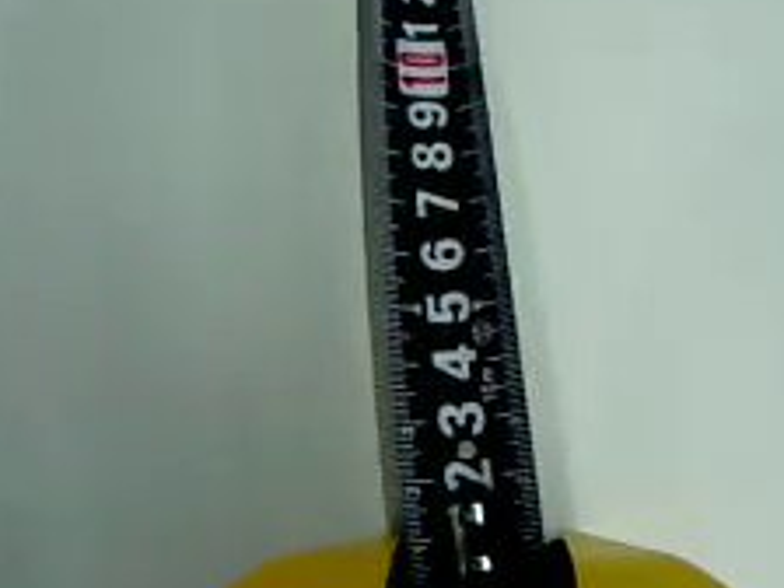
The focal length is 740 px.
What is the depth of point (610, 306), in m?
0.14
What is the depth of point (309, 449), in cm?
13.2
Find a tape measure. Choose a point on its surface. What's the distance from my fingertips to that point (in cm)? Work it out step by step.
Where the fingertips would meet: pixel (480, 528), depth ~ 12.5 cm
Tape measure: pixel (456, 418), depth ~ 12.0 cm
Forward = object depth - fingertip depth = 12.0 - 12.5 = -0.5 cm
Right of the fingertips ~ -0.4 cm
Down from the fingertips ~ -2.4 cm
Straight-line distance = sqrt(forward**2 + right**2 + down**2) = sqrt((-0.5)**2 + (-0.4)**2 + (-2.4)**2) = 2.5 cm
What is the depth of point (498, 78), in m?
0.16
